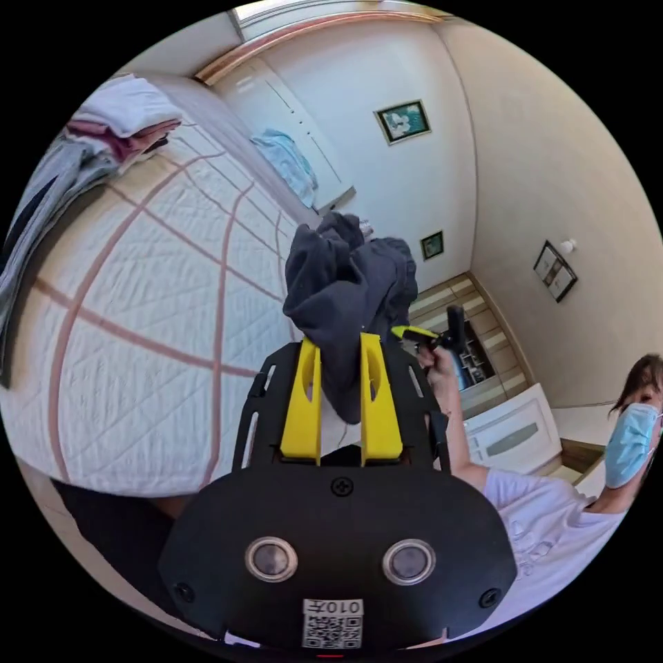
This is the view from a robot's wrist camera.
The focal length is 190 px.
the point at (x=442, y=219) distance from viewpoint: 254 centimeters.
measured depth of the point at (x=494, y=416): 167 centimeters.
depth reading for the point at (x=479, y=231): 268 centimeters.
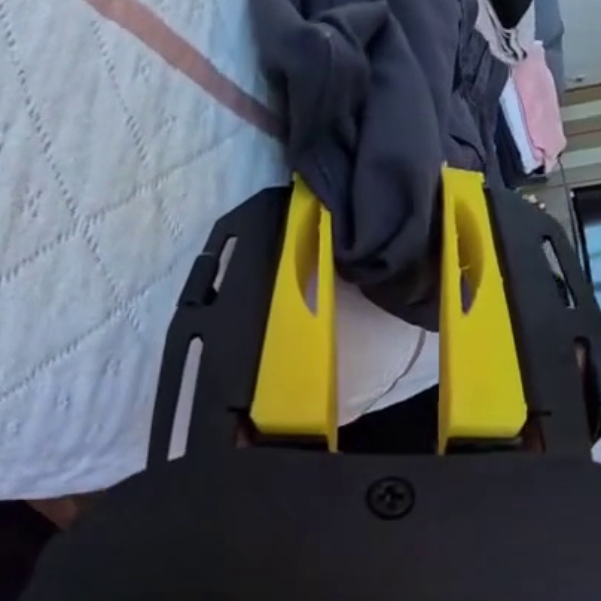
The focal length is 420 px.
the point at (x=76, y=481) distance from viewpoint: 13 centimeters.
measured depth of the point at (x=63, y=265): 11 centimeters.
depth reading for the point at (x=247, y=153): 16 centimeters.
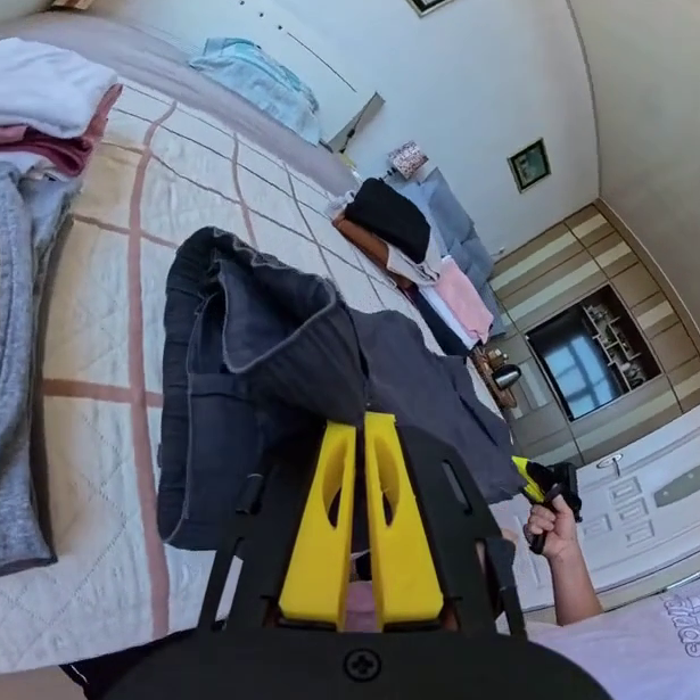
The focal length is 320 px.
the point at (x=72, y=386) distance from viewpoint: 17 centimeters.
measured depth of the point at (x=329, y=595): 5 centimeters.
depth reading for the point at (x=92, y=231): 25 centimeters.
